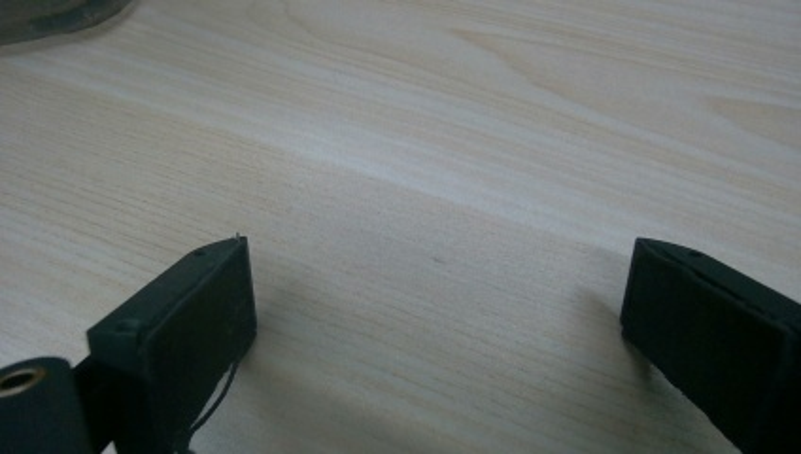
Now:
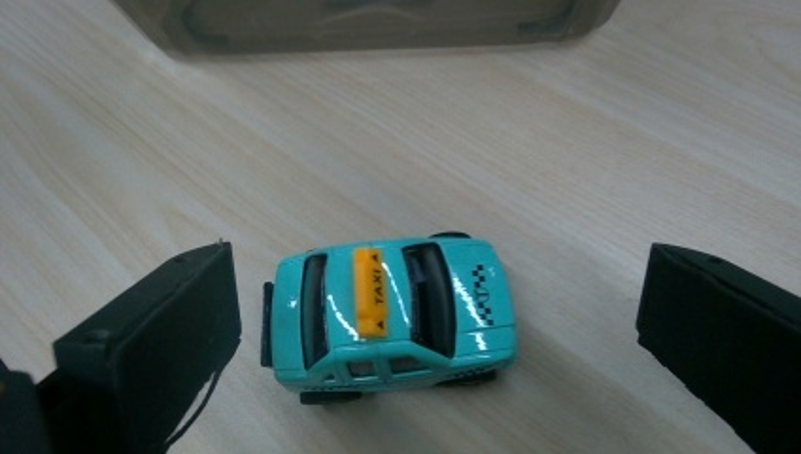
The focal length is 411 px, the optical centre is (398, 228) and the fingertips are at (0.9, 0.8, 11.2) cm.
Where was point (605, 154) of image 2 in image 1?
[102, 138]
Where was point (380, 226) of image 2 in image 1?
out of view
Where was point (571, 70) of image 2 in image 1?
[90, 60]
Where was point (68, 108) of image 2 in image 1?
out of view
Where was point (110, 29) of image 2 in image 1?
out of view
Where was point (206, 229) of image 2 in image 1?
out of view
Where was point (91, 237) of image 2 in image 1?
out of view
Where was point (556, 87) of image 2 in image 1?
[67, 80]
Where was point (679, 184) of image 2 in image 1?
[175, 153]
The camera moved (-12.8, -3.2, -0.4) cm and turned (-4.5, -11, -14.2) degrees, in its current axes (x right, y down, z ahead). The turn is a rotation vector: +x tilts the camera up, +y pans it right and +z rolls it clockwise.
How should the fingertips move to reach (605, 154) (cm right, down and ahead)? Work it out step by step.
Same point in image 1: (102, 138)
Lens distortion: small
With the camera's turn undone = (102, 138) rotated by (4.5, 11, 14.2) degrees = (233, 59)
Shift in x = 233 − 605 = -372 px
Pixels from centre = 233 − 398 = -165 px
Depth = (focal length × move right − pixels from centre × move ahead) ÷ shift = (411 × (-12.8) − (-165) × (-0.4)) ÷ (-372) = (-5260.8 − 66) ÷ (-372) = -5326.8 ÷ (-372) = 14.3 cm
Right of the camera = (x − centre x) × depth ÷ focal length = (605 − 398) × 14.3 ÷ 411 = 7.2 cm
Down from the camera = (y − centre y) × depth ÷ focal length = (154 − 228) × 14.3 ÷ 411 = -2.6 cm
Offset = (right, down, depth) − fingertips = (7.2, -2.6, 14.3) − (0.9, 0.8, 11.2) = (6.3, -3.4, 3.1) cm
Is that point where the fingertips would close? no
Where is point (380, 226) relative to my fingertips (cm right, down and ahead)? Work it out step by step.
Same point in image 1: out of view, so can't triangulate
Estimated depth ≈ 13.7 cm
Right of the camera = (x − centre x) × depth ÷ focal length = (380 − 398) × 13.7 ÷ 411 = -0.6 cm
Down from the camera = (y − centre y) × depth ÷ focal length = (226 − 228) × 13.7 ÷ 411 = -0.1 cm
Offset = (right, down, depth) − fingertips = (-0.6, -0.1, 13.7) − (0.9, 0.8, 11.2) = (-1.5, -0.9, 2.5) cm
Is that point where the fingertips would close? no
